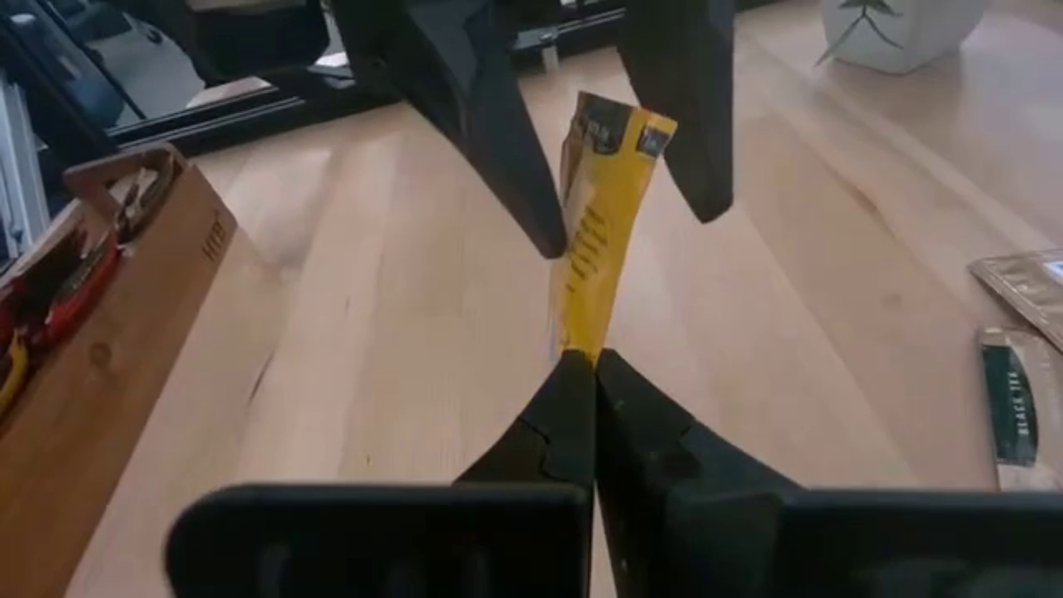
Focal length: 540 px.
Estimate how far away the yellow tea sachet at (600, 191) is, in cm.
10.8
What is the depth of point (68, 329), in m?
0.219
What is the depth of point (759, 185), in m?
0.267
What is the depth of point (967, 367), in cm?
17.5
